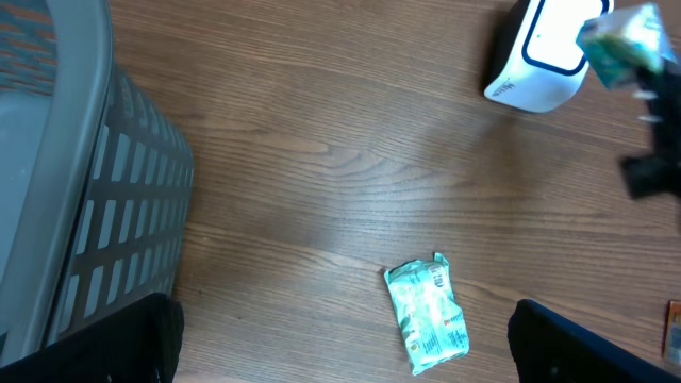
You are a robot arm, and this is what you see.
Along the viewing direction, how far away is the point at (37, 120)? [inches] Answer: 14.3 in
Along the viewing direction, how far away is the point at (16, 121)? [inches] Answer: 14.2 in
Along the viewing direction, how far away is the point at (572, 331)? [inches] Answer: 2.9 in
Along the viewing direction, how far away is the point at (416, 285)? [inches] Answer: 15.3 in
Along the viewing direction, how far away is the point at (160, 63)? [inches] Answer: 15.5 in
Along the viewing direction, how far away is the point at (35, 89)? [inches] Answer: 13.7 in
